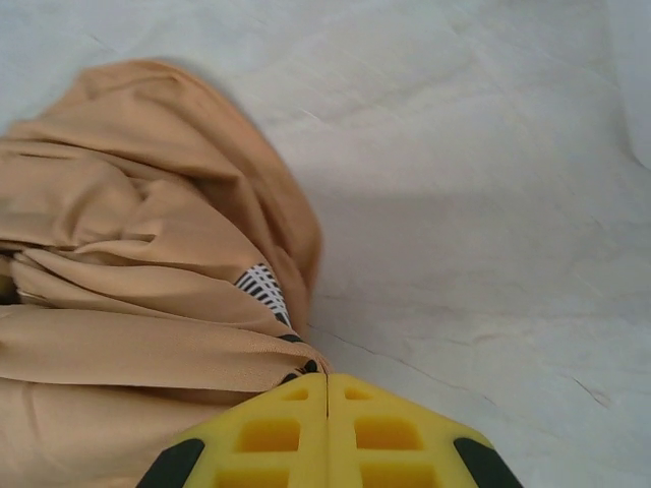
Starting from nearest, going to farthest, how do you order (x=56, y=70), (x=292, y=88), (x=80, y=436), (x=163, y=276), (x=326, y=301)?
(x=80, y=436)
(x=163, y=276)
(x=326, y=301)
(x=292, y=88)
(x=56, y=70)

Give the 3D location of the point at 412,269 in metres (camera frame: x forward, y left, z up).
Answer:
(0.204, -0.047, -0.013)

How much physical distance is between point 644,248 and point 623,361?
0.168 ft

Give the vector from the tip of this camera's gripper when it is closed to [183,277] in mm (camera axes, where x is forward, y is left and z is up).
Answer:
(76, 60, 22)

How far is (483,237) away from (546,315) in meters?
0.046

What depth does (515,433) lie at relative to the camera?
177mm

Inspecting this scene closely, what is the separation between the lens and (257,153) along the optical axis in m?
0.240

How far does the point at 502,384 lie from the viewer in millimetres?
182

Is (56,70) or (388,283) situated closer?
(388,283)

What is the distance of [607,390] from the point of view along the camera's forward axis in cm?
17.1

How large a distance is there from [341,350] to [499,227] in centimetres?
10.1

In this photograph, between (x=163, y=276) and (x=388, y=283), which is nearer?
(x=163, y=276)

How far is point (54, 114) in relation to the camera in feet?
0.900

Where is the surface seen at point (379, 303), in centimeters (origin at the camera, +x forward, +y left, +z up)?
(20.6, -3.0, -3.0)

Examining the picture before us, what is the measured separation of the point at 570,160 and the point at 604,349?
9.0 centimetres

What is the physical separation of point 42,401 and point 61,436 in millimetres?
15

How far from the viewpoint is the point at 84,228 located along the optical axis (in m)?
0.201

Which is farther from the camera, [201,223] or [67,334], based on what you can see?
[201,223]

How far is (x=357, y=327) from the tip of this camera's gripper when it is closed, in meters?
0.115

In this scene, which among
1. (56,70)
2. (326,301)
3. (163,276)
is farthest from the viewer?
(56,70)

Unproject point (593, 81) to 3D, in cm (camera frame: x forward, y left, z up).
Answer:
(19.8, -13.6, 8.2)

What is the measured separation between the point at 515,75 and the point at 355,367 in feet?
0.571

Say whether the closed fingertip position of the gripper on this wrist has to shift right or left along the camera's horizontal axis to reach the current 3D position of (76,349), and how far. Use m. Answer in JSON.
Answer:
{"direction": "left", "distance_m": 0.092}

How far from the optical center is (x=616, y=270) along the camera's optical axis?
179mm

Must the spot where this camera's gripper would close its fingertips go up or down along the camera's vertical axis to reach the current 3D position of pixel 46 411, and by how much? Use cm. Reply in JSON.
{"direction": "down", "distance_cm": 2.6}

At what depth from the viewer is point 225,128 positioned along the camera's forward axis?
24.8cm

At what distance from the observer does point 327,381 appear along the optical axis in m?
0.085
